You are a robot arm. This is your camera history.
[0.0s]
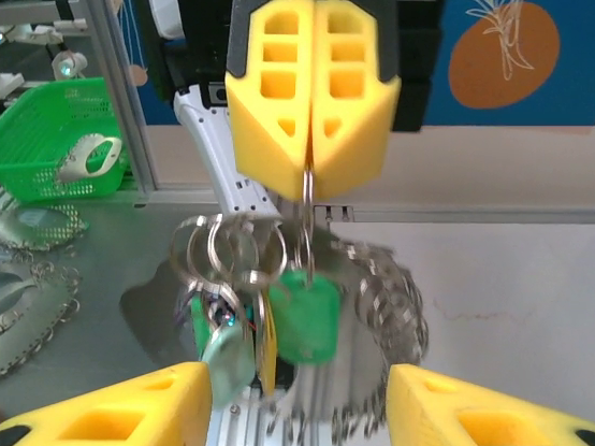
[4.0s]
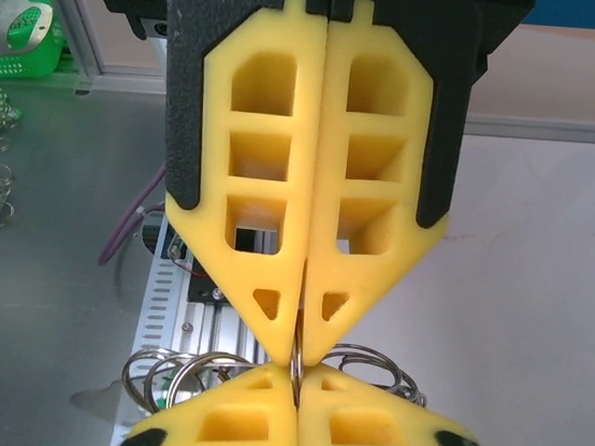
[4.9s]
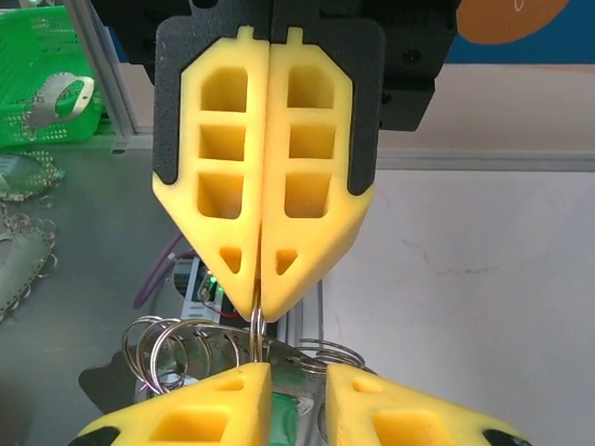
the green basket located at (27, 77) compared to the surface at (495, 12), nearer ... The surface at (495, 12).
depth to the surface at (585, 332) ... 49.4 centimetres.
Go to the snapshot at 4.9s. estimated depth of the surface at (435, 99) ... 70.8 centimetres.
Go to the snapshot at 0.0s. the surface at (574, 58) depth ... 64.1 centimetres.
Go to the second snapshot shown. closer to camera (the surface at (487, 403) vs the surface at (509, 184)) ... The surface at (487, 403).
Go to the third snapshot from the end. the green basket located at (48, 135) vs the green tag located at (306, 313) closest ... The green tag.
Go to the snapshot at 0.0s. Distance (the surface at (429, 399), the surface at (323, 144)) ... 6.5 centimetres.
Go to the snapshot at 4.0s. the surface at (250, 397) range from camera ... 7.3 centimetres.
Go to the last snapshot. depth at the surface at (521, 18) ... 60.3 centimetres.
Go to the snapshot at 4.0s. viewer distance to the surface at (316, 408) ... 6.9 centimetres.
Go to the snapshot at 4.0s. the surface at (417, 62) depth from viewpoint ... 7.5 centimetres.
